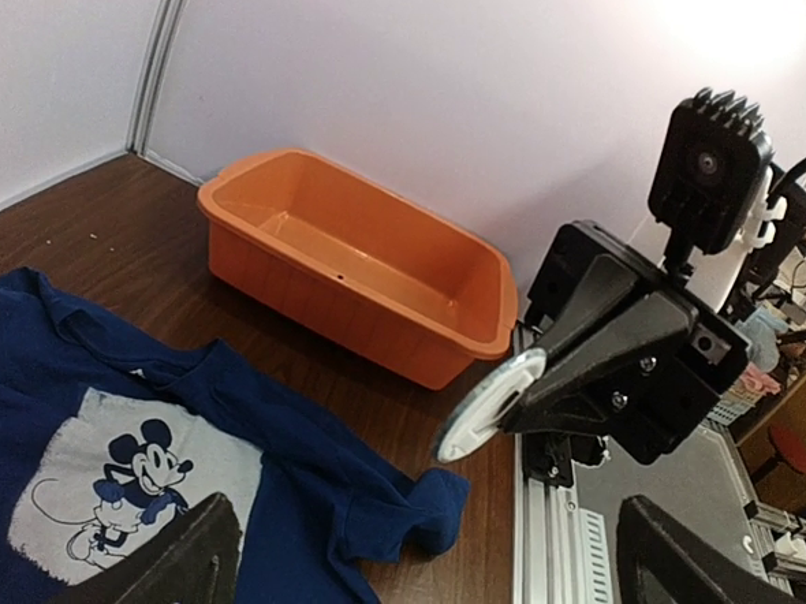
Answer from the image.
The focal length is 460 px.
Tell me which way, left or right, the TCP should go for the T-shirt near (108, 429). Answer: I'd say left.
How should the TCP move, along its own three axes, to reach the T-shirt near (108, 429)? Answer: You'd move 10.1 inches to the left, 5.5 inches down and 6.3 inches forward.
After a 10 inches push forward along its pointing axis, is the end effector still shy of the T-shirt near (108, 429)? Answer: Nope.
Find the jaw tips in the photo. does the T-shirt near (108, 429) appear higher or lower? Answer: The T-shirt near (108, 429) is higher in the photo.
